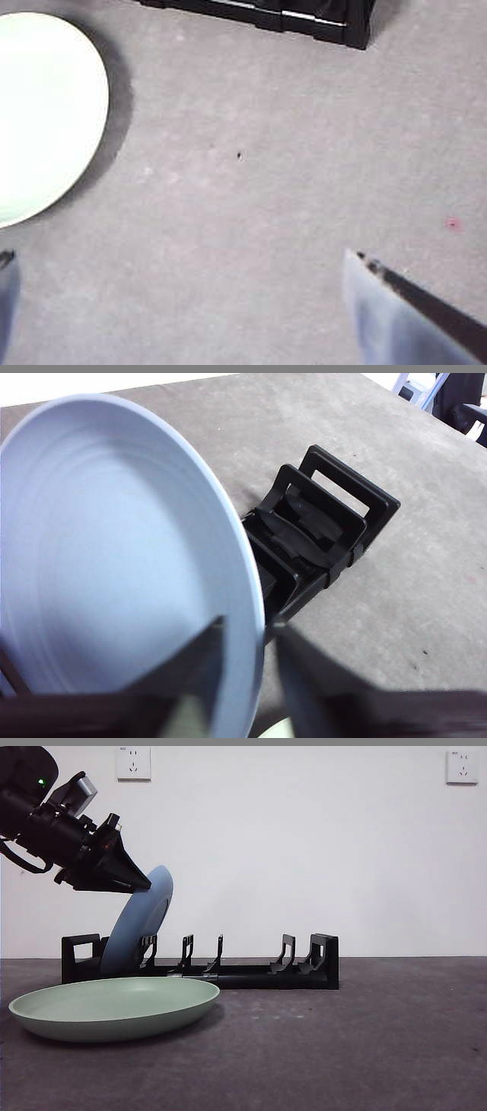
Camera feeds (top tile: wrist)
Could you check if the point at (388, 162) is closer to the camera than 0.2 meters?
No

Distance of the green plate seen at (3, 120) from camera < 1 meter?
Yes

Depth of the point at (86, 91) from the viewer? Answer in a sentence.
I'd estimate 0.521 meters.

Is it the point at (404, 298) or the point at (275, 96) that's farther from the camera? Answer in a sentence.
It's the point at (275, 96).

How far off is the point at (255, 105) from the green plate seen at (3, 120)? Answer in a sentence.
I get 0.230 meters.

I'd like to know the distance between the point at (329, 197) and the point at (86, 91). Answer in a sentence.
I'd say 0.229 meters.

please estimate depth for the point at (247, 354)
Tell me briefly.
0.434 meters or so.

